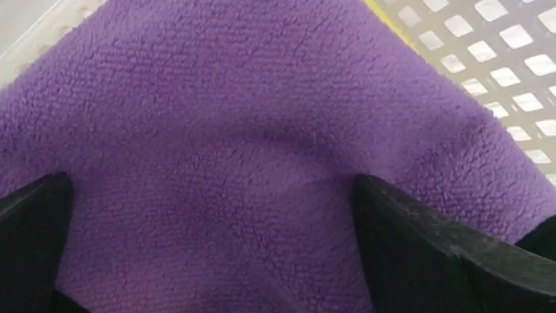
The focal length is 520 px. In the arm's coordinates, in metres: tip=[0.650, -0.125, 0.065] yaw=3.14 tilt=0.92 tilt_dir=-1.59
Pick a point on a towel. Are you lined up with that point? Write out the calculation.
Towel: at (215, 112)
Going straight down, the gripper lands at: (211, 183)
Error right in the image ≈ 0.002 m
Error up in the image ≈ 0.019 m
Image right, in the arm's axes = (cos(yaw), sin(yaw)) = (cos(3.14), sin(3.14)) = (-1.000, 0.002)
Image up, in the arm's axes = (-sin(yaw), cos(yaw)) = (-0.002, -1.000)
Move = error right × image right + error up × image up = 0.002 × (-1.000, 0.002) + 0.019 × (-0.002, -1.000) = (-0.002, -0.019) m
New position = tip + move = (0.650, -0.125) + (-0.002, -0.019) = (0.648, -0.144) m
Distance to move = √((-0.002)² + (-0.019)²) = 0.019 m
Lined up (within 0.02 m)? 0.019 < 0.02, so yes
